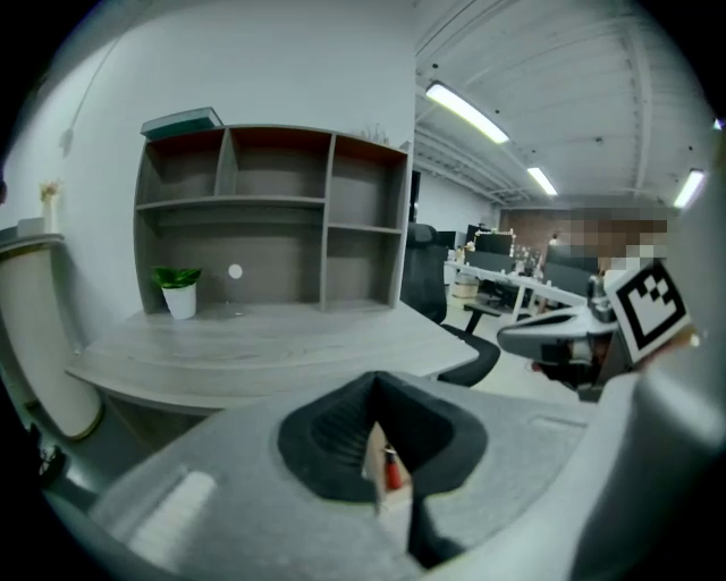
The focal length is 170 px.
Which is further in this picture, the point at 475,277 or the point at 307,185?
the point at 475,277

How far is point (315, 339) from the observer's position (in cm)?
38.0

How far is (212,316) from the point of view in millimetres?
404

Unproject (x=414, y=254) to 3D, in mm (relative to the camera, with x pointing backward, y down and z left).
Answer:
(-1069, -224, -279)

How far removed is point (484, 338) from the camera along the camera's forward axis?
1.825 meters

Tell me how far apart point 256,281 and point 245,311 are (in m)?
0.116

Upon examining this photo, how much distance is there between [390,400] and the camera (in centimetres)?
8.9

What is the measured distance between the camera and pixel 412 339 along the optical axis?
16.38 inches

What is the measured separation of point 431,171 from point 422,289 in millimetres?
3383

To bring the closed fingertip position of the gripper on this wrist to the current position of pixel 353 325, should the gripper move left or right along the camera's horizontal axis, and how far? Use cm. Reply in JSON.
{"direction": "left", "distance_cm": 5.7}

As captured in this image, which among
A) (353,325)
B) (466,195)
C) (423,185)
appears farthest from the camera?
(466,195)

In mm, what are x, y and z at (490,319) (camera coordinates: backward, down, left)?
(-2388, 474, -1896)

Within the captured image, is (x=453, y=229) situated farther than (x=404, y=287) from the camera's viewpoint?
Yes

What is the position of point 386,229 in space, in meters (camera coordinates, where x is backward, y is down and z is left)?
(-0.527, -0.191, -0.048)

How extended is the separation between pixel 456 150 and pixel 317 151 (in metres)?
3.018

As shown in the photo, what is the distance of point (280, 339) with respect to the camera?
36.1cm

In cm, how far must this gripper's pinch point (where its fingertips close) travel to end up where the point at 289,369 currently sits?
24.4

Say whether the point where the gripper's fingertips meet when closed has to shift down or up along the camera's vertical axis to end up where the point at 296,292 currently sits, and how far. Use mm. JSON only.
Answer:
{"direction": "up", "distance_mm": 44}

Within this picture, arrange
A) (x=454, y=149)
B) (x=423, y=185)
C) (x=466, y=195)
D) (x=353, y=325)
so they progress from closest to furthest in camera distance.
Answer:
(x=353, y=325)
(x=454, y=149)
(x=423, y=185)
(x=466, y=195)

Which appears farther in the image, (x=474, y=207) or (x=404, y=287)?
(x=474, y=207)

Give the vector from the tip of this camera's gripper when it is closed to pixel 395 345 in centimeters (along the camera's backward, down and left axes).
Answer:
(-27.7, 7.7, -4.9)

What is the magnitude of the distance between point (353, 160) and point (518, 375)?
198.8 cm

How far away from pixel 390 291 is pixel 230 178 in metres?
0.657

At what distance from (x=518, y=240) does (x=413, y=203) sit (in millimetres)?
3140

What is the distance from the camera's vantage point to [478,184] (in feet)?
11.029

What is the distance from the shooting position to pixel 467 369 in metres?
0.672

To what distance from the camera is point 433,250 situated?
1139mm
